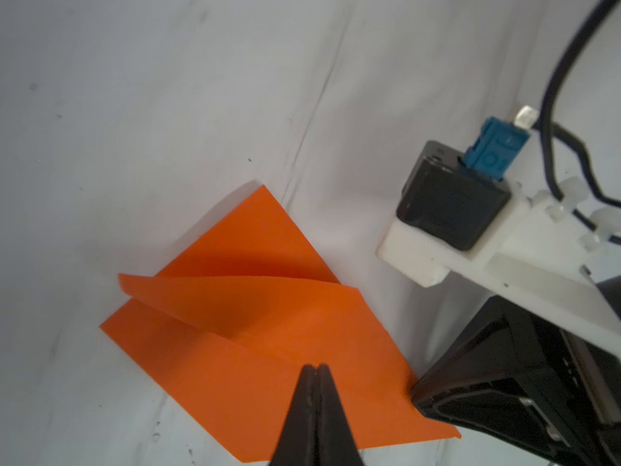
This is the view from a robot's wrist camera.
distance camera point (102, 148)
12.4 centimetres
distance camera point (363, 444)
16.4 centimetres
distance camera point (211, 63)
13.3 centimetres
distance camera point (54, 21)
11.7 centimetres
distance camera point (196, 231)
13.5 centimetres
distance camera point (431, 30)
16.3 centimetres
